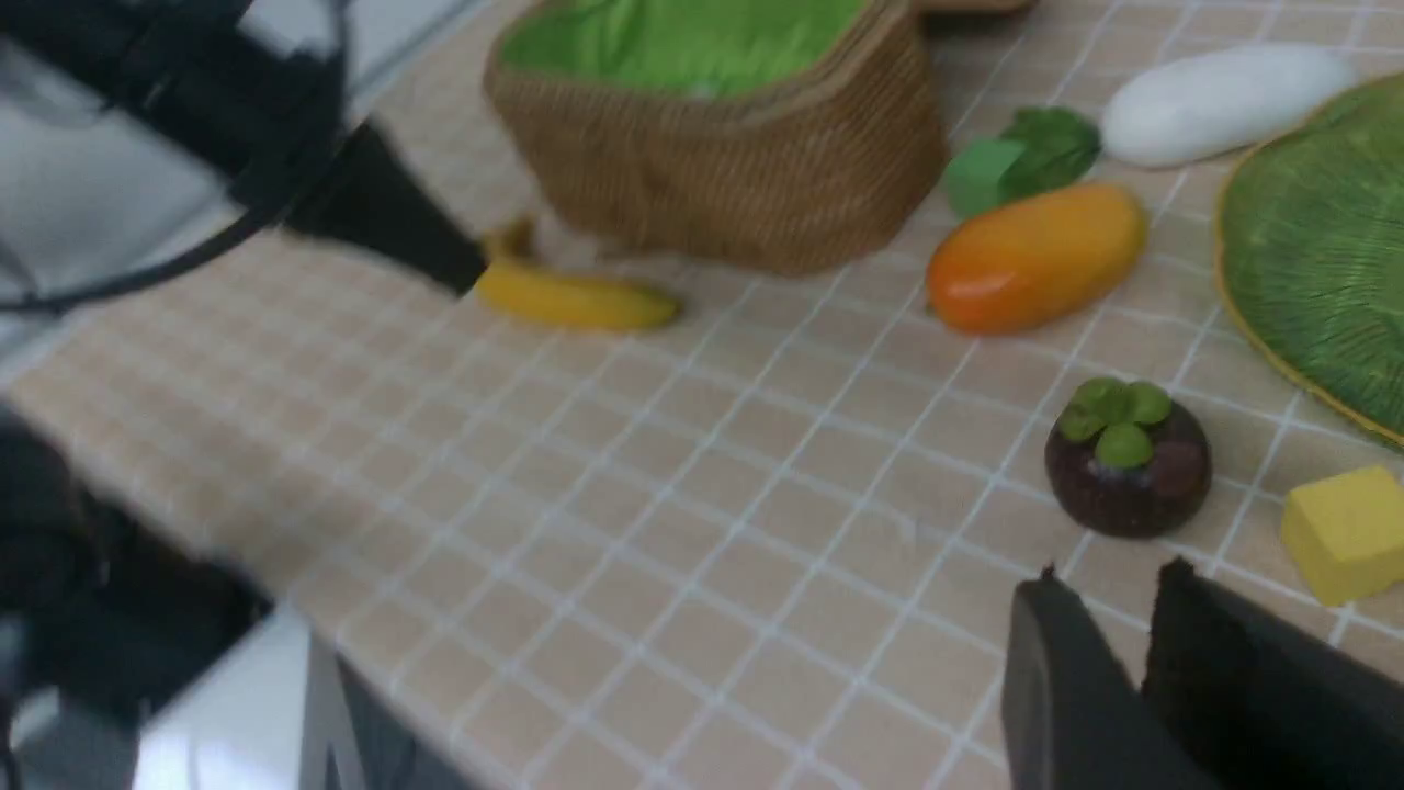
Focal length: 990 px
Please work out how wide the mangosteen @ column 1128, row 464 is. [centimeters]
6.4 cm
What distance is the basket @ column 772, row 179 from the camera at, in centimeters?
53.0 cm
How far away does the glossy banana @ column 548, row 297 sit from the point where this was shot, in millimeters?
609 mm
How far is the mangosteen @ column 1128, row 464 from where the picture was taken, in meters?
0.389 m
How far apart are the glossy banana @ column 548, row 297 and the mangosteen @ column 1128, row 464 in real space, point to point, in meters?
0.356 m
